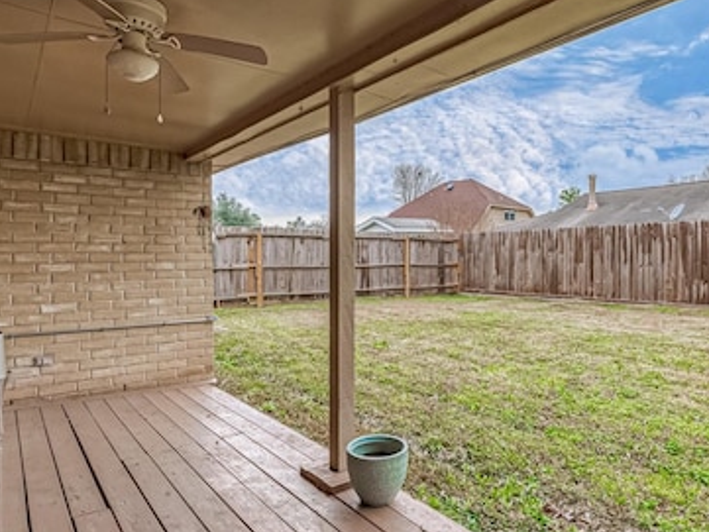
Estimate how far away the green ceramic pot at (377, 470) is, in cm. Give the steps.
Opposite edges: (377, 433), (377, 507)
True size ~ 35.0 cm
Size in pixels = 507 - 433 = 74 px
Focal length ~ 530 px
Distance = focal length * true size / size in pixels = 530 * 35.0 / 74 = 250.7 cm
